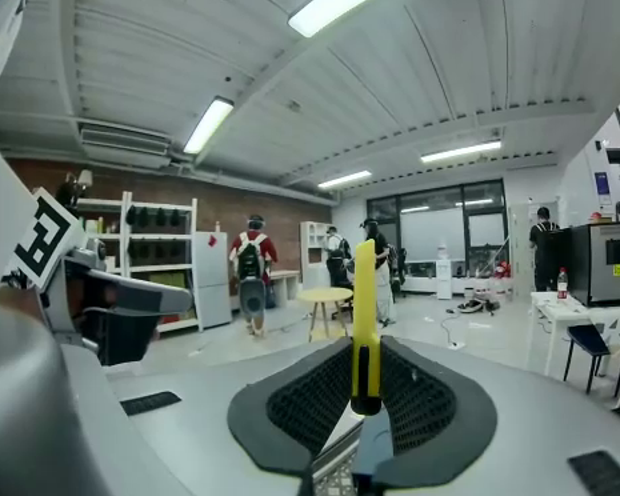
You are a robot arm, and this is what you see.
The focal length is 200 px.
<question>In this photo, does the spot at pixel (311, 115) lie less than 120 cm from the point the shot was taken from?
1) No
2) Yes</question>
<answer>1</answer>
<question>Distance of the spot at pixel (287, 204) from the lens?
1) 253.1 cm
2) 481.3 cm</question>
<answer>2</answer>
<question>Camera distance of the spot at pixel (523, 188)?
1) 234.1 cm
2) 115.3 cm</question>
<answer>1</answer>
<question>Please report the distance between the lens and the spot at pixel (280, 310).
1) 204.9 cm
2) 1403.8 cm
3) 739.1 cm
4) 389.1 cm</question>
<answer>4</answer>
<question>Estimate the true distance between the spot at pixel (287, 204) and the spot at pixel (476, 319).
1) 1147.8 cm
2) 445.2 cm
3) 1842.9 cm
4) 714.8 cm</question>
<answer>2</answer>
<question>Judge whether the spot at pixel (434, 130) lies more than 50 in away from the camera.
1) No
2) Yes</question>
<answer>2</answer>
